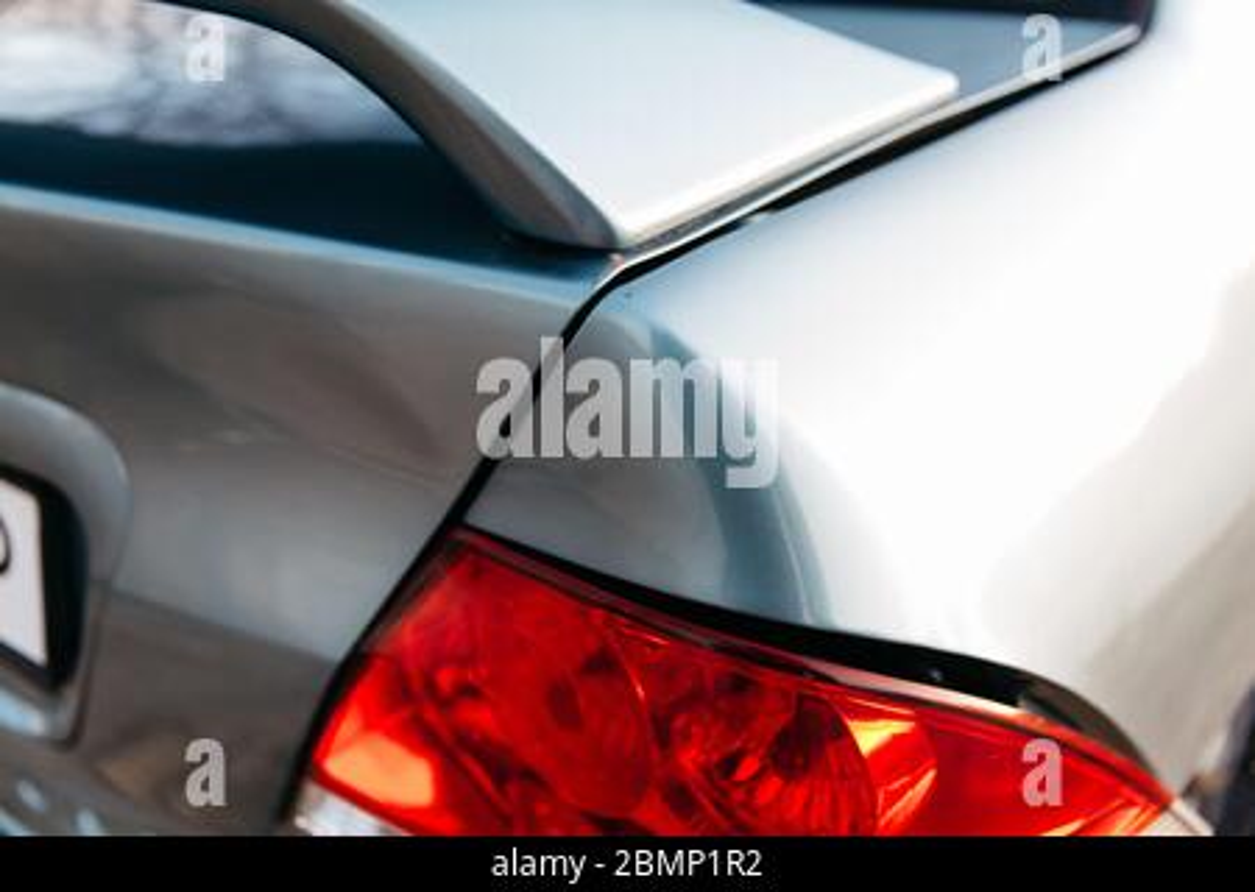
i need the depth for the tail light housing located at 676,726
(Unit: cm) Leave out the unit.
=> 97.8
What's the distance to point 1105,347 from the camera position? (Unit: cm) Leave out the unit.
=> 107.8
How far from the camera would you say point 372,436 is? (Unit: cm) Leave out the unit.
=> 101.5
What distance is point 759,600 from the camera at? (Unit: cm) Leave out the unit.
=> 95.2
What distance is point 656,662 from the camera at? (Unit: cm) Leave out the unit.
=> 97.3
How much distance lies between point 372,436 and the tail light housing located at 676,726, point to point? (Unit: cm) Leave out the unit.
=> 17.8
What's the 3D distance point 1105,347 to point 759,600? (Unit: cm) Leave out the unit.
=> 23.1
